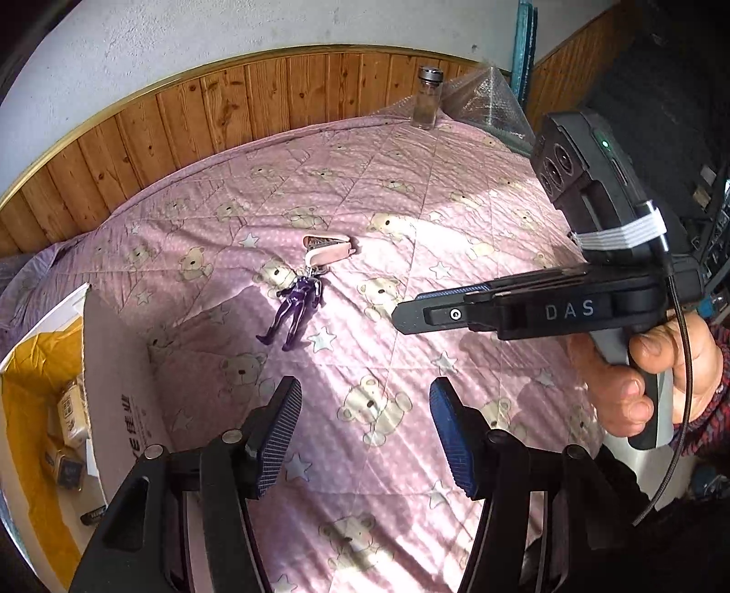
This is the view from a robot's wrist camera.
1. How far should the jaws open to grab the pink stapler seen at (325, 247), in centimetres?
5.5cm
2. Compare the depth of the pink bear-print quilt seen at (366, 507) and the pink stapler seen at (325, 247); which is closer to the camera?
The pink bear-print quilt, it seems.
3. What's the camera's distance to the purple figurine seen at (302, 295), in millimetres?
The purple figurine seen at (302, 295) sits about 301mm away.
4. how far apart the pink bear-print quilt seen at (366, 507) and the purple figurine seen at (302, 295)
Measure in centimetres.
Somewhere around 22.1cm.
